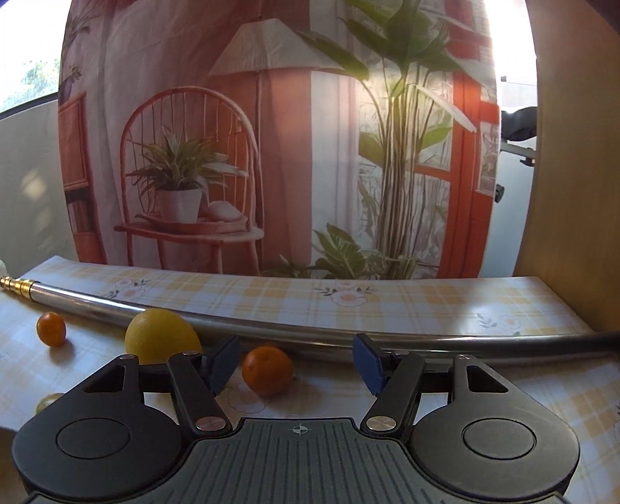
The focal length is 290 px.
What depth does the camera see the spot at pixel x=503, y=203 at (cm)?
Answer: 64.3 centimetres.
How far into the scene is the spot at pixel x=498, y=215, counting from the camera (cm)?
Answer: 65.3 centimetres.
What's the distance to the spot at pixel x=497, y=384 from the camera position (cm)?
Answer: 6.5 centimetres.
quick check: the spot at pixel x=171, y=143 or the spot at pixel x=489, y=214 closer to cam?
Answer: The spot at pixel x=489, y=214.
From this vantage point, how far off is the spot at pixel x=271, y=214 (cm)?
Answer: 62.2 centimetres.
